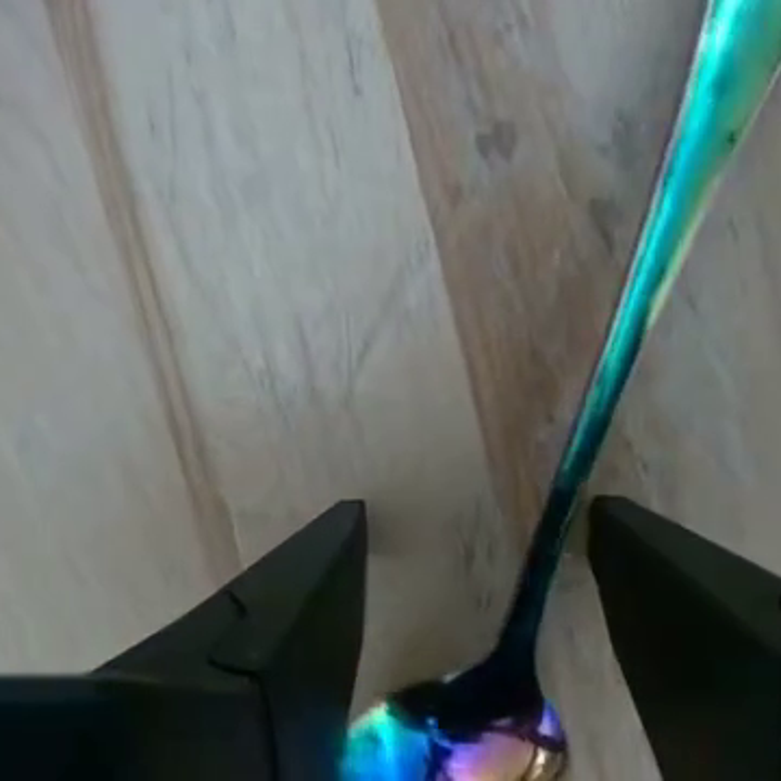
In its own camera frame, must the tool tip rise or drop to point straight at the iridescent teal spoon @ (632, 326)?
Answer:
Up.
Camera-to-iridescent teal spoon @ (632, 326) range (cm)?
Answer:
9 centimeters.
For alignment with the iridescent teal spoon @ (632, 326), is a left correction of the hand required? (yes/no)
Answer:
No.
